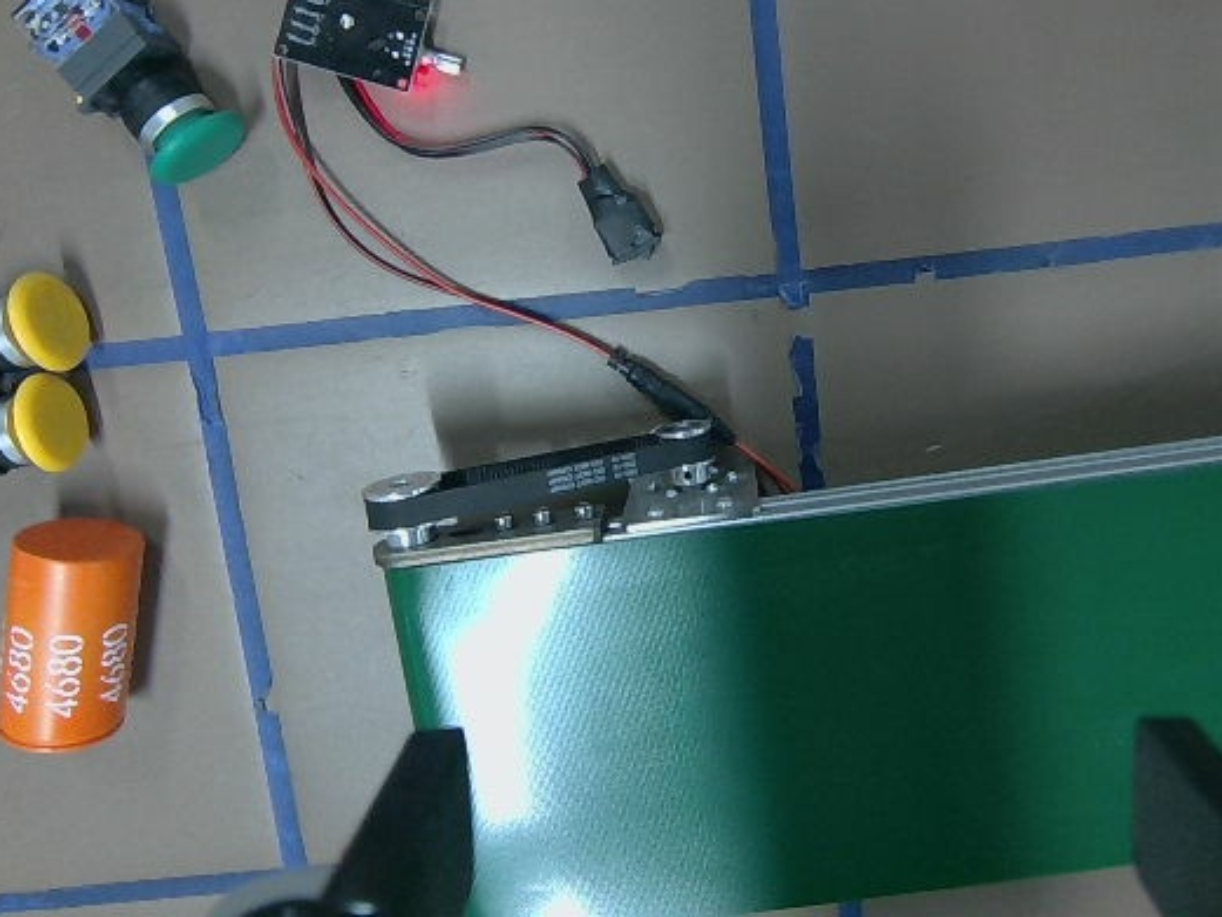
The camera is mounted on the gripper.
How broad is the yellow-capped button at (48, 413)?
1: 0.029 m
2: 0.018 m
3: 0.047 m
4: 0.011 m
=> 1: 0.029 m
